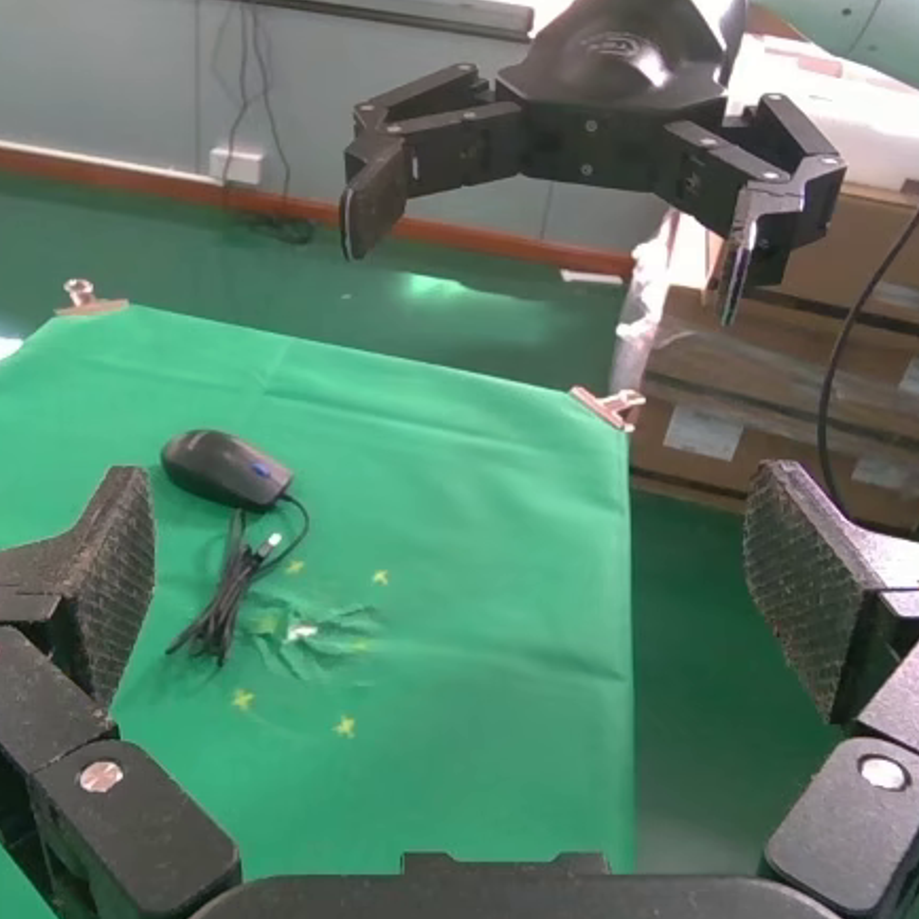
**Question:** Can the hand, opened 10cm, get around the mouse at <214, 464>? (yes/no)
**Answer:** yes

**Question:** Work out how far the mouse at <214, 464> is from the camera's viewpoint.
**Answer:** 71.8cm

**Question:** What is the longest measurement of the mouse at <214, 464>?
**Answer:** 10.2cm

